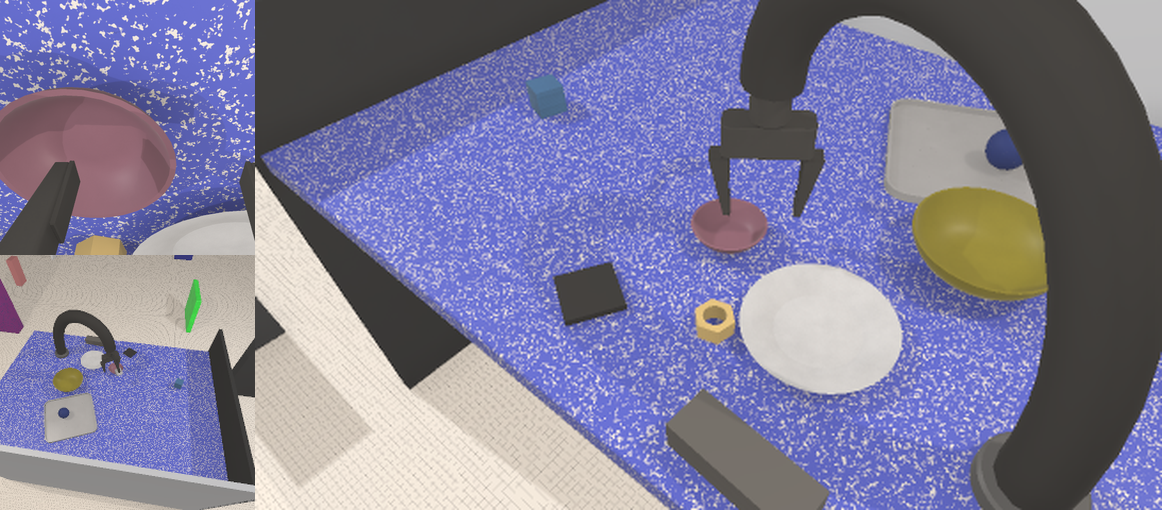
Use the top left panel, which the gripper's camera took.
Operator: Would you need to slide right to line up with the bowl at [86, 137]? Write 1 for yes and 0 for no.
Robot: 0
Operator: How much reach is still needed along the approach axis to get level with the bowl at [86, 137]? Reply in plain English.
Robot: The axial distance from the jaws to the bowl at [86, 137] is 31 mm.
